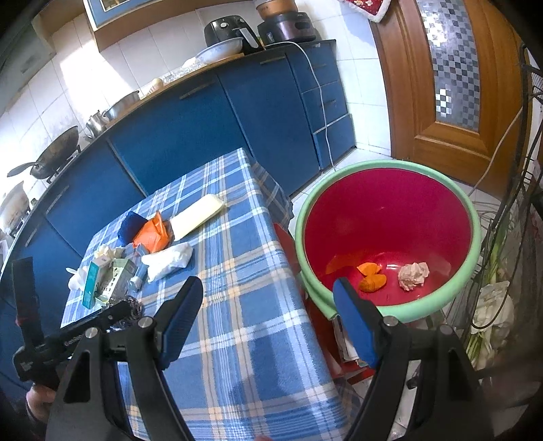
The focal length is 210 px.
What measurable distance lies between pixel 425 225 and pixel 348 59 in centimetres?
113.2

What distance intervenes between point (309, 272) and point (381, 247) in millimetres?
262

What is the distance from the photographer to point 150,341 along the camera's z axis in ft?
0.205

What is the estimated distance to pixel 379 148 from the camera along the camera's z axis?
1.179 metres

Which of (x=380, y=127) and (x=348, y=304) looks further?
(x=380, y=127)

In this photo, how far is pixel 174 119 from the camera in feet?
2.037

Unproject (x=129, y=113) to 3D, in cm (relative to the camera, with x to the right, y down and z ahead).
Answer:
(-46.2, -36.6, 50.0)

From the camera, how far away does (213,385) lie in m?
0.134

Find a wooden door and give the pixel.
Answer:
(451, 85)

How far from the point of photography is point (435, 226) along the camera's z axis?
0.263 metres

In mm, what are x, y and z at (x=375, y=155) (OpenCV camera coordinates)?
(702, -455, 1196)

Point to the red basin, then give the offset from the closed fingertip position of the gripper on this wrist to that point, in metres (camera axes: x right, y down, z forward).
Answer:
(387, 234), offset (0.238, -0.016, 0.243)

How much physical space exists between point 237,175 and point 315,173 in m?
0.902

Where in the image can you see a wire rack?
(508, 272)

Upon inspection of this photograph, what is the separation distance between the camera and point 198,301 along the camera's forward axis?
10.1 cm

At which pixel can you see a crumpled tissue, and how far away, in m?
[411,275], 0.329 m

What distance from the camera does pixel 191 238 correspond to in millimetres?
289

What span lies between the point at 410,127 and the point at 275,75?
2.463ft

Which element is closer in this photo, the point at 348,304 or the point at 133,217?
the point at 348,304

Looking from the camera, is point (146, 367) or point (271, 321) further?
point (271, 321)

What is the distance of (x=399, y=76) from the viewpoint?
0.676 meters
